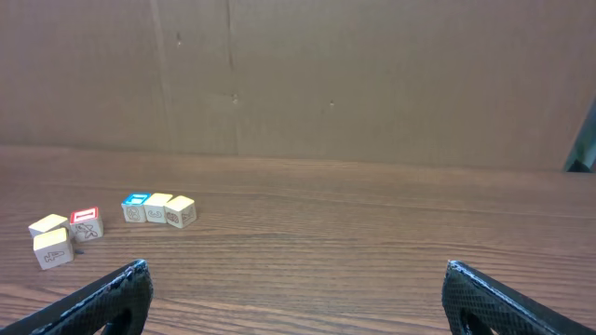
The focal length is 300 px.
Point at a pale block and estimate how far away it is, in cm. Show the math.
Location: (86, 222)
Edge pixels: (82, 209), (89, 239)
Size in the image = sqrt((89 - 82)^2 + (239 - 209)^2) = 31 px
Real size ≈ 4.0 cm
Depth = focal length * real size / size in the image = 300 * 4.0 / 31 = 38.7 cm
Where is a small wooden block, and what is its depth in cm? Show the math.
Location: (52, 246)
Edge pixels: (47, 232), (58, 264)
Size in the image = sqrt((58 - 47)^2 + (264 - 232)^2) = 34 px
Real size ≈ 3.9 cm
Depth = focal length * real size / size in the image = 300 * 3.9 / 34 = 34.4 cm
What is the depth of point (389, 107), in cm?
57.9
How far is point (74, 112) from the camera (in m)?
0.65
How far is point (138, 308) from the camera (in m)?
0.09
